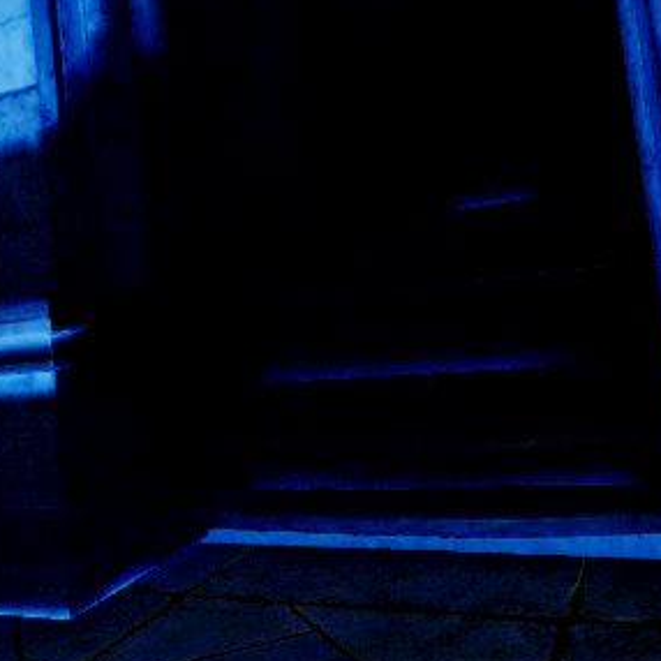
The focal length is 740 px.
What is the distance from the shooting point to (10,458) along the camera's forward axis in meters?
3.34

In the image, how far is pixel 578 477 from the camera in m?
3.16

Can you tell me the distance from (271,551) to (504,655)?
135cm

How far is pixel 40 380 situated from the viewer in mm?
3227

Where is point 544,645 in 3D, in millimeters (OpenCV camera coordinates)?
(621, 881, 2250)

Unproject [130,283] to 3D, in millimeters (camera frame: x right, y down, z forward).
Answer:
(-935, -251, 3523)

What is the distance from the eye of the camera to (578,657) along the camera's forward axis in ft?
7.09

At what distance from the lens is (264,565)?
320cm

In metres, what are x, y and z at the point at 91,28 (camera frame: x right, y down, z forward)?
(-1.14, -1.46, 3.42)

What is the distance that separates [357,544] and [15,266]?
6.62 ft

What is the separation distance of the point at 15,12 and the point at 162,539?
2.54m

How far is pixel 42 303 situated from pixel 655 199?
2428mm

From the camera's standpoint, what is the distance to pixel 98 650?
2631 millimetres

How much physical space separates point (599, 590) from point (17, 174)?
3003 millimetres

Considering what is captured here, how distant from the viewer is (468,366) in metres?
3.95

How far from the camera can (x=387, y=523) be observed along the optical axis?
318cm

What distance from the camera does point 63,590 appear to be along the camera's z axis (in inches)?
116
